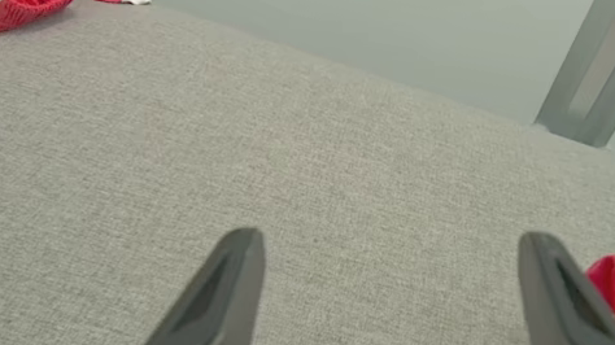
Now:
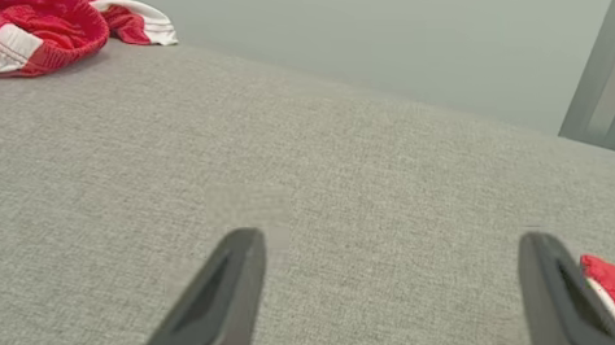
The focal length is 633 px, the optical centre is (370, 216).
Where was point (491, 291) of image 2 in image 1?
[458, 294]
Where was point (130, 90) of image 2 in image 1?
[96, 53]
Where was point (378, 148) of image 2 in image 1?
[353, 134]
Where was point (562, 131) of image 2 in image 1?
[540, 116]
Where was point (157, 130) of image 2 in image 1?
[123, 101]
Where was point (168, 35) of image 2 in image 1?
out of view
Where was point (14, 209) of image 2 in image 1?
out of view
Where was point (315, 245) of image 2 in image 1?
[283, 238]
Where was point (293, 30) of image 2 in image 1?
out of view
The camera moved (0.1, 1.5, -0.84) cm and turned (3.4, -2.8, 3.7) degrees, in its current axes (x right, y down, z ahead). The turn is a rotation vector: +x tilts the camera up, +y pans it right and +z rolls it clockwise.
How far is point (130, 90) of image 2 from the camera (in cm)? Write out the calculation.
Same point in image 1: (96, 53)
Lens distortion: small
Without the rotation = (96, 53) rotated by (-3.4, 2.8, -3.7) degrees = (127, 112)
Disparity in y = 112 − 90 = 22 px
Pixels from centre = 112 − 216 = -104 px
Depth = (focal length × move down − pixels from centre × move ahead) ÷ disparity = (633 × 1.5 − (-104) × (-0.84)) ÷ 22 = (949.5 − 87.36) ÷ 22 = 862.14 ÷ 22 = 39.2 cm
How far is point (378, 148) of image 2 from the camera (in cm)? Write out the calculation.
Same point in image 1: (353, 134)
Lens distortion: small
Without the rotation = (353, 134) rotated by (-3.4, 2.8, -3.7) degrees = (380, 172)
Disparity in y = 172 − 148 = 24 px
Pixels from centre = 172 − 216 = -44 px
Depth = (focal length × move down − pixels from centre × move ahead) ÷ disparity = (633 × 1.5 − (-44) × (-0.84)) ÷ 24 = (949.5 − 36.96) ÷ 24 = 912.54 ÷ 24 = 38.0 cm
